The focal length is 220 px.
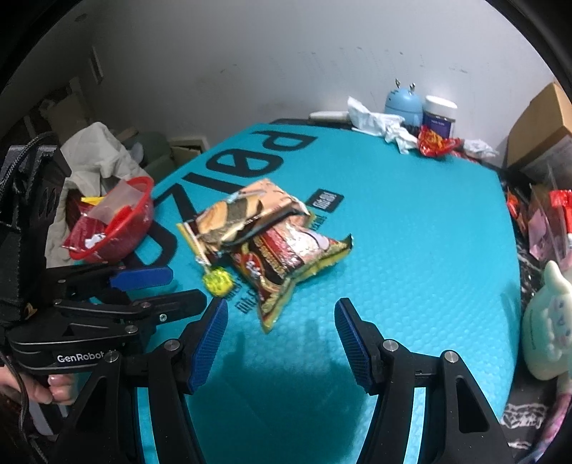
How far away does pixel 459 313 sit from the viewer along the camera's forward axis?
133 mm

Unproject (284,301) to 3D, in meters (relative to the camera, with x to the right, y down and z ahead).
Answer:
(0.002, 0.045, 0.172)

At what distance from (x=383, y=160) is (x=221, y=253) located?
28.4 cm

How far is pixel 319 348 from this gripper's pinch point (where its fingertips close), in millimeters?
53

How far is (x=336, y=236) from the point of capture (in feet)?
0.72

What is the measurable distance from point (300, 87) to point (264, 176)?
34.9cm

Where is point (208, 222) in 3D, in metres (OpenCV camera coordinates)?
(-0.065, -0.020, 0.188)

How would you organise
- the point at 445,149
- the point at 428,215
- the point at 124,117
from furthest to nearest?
the point at 124,117 → the point at 445,149 → the point at 428,215

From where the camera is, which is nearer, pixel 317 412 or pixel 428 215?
pixel 317 412

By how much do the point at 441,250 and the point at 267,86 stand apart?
0.60m

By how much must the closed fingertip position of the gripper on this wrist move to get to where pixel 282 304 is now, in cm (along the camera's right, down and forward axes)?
(0.0, 1.2, 4.2)

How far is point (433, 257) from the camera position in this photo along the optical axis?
0.18 m

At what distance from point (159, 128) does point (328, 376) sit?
138.3cm

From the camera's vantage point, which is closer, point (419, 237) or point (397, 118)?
point (419, 237)

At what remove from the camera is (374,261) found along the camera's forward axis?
19.1 cm

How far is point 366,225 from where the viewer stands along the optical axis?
0.22m

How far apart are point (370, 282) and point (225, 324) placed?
12.6 centimetres

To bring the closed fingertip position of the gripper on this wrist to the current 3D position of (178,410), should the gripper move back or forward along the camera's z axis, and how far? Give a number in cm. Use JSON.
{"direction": "back", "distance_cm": 8.5}

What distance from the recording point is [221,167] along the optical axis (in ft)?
1.23

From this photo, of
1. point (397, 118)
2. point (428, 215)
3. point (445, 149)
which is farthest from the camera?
point (397, 118)

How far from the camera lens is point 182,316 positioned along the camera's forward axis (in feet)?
0.42

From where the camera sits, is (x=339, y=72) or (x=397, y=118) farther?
(x=339, y=72)

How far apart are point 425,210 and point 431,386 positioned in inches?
8.61

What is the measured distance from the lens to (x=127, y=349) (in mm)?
76

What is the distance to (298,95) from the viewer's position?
0.49 metres

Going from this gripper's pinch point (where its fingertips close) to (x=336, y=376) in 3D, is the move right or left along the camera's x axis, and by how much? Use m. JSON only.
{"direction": "right", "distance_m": 0.038}

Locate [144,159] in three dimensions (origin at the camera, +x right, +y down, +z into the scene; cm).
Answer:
(-74.4, -46.4, 96.4)
